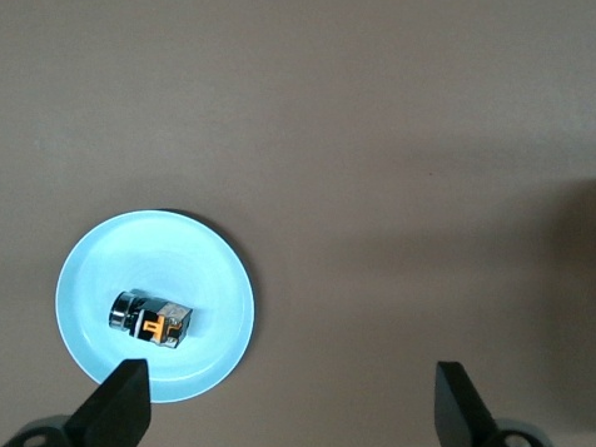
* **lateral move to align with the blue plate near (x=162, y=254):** left by 0.141 m
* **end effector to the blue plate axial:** 0.290 m
